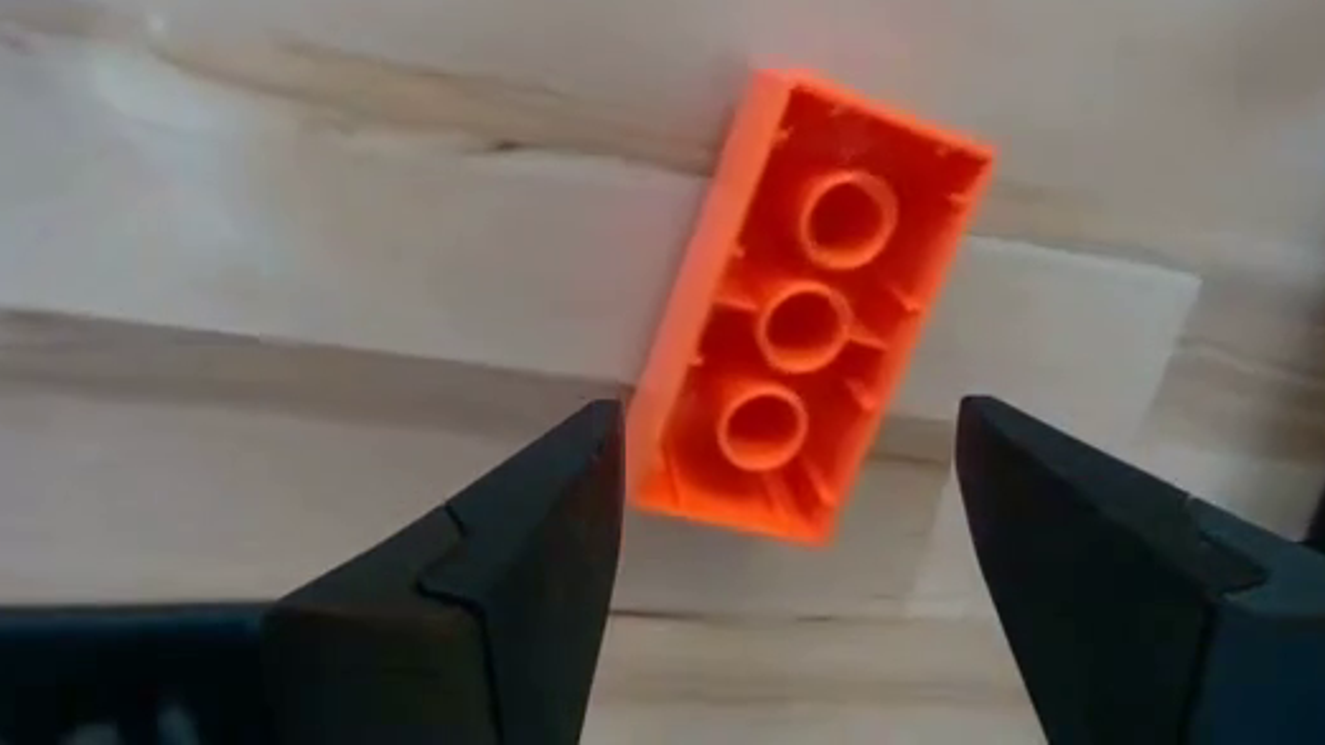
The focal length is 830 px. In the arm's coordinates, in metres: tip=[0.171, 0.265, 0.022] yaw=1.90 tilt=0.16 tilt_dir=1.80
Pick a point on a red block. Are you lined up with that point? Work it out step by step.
Red block: pixel (812, 308)
Going straight down, the gripper lands at: (778, 377)
Offset right in the picture ~ 0.005 m
Offset up in the picture ~ 0.010 m
Picture right, in the arm's axes = (cos(yaw), sin(yaw)) = (cos(1.90), sin(1.90)) = (-0.323, 0.946)
Picture up, in the arm's axes = (-sin(yaw), cos(yaw)) = (-0.946, -0.323)
Move = offset right * picture right + offset up * picture up = 0.005 * (-0.323, 0.946) + 0.010 * (-0.946, -0.323) = (-0.011, 0.001) m
Goal = tip + move = (0.171, 0.265) + (-0.011, 0.001) = (0.160, 0.266) m
Length of the move = sqrt((-0.011)**2 + 0.001**2) = 0.011 m
Lined up (within 0.02 m)? 0.011 < 0.02, so yes
